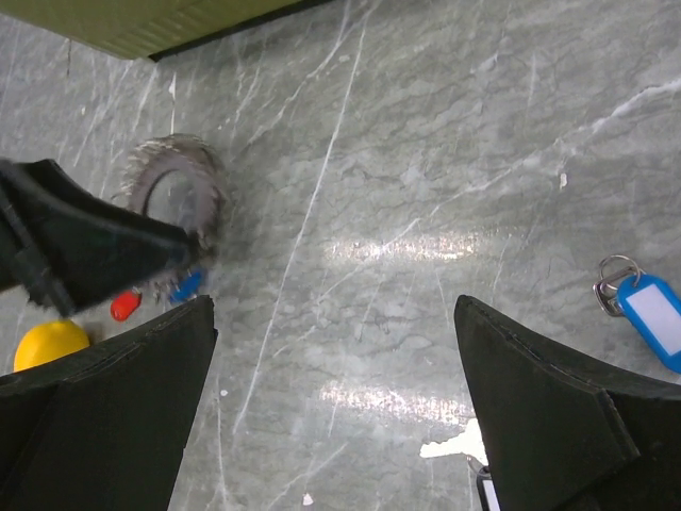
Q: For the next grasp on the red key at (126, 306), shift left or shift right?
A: Left.
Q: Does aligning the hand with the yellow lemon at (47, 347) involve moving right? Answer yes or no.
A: No.
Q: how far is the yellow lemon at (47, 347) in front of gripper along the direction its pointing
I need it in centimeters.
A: 10.7 cm.
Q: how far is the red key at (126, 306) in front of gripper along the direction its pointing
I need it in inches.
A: 5.6 in.
